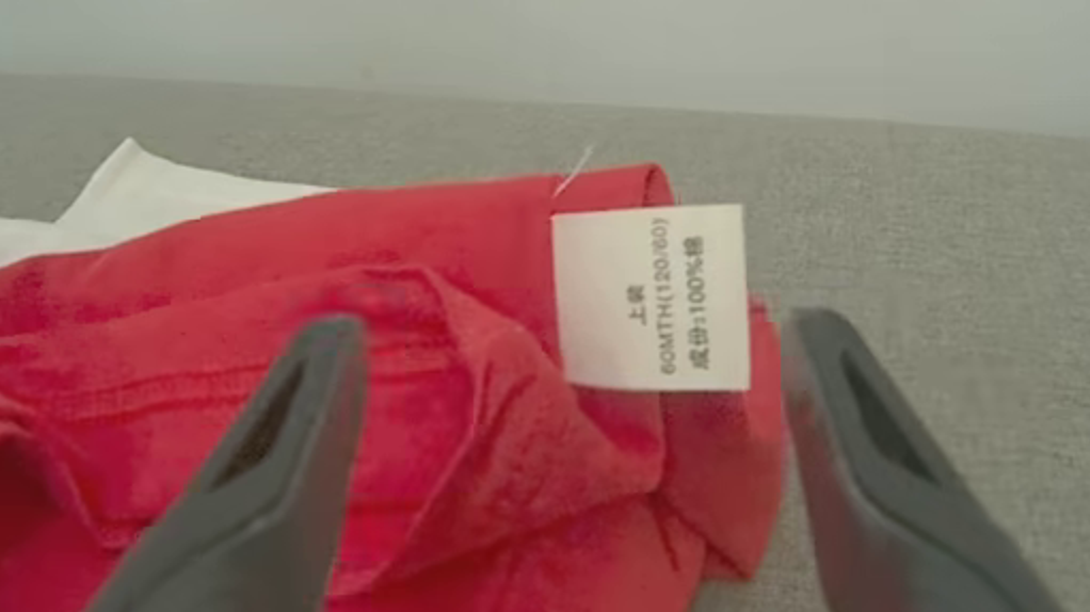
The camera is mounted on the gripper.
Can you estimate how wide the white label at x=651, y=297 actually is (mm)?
31 millimetres
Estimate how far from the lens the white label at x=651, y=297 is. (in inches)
6.3 inches
